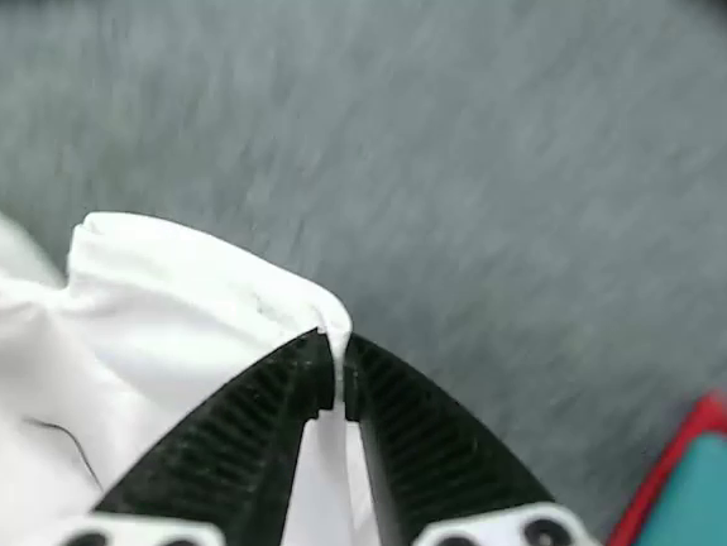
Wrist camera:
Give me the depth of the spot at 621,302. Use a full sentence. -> The spot at 621,302 lies at roughly 324 mm from the camera.
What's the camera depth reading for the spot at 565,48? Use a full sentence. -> The camera is separated from the spot at 565,48 by 339 mm.
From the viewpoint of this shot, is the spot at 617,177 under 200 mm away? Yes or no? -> No.
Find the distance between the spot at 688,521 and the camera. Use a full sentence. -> In camera coordinates, the spot at 688,521 has a depth of 262 mm.
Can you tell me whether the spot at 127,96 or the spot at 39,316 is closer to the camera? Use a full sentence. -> In the comparison between the spot at 127,96 and the spot at 39,316, the closer to the camera is the spot at 39,316.
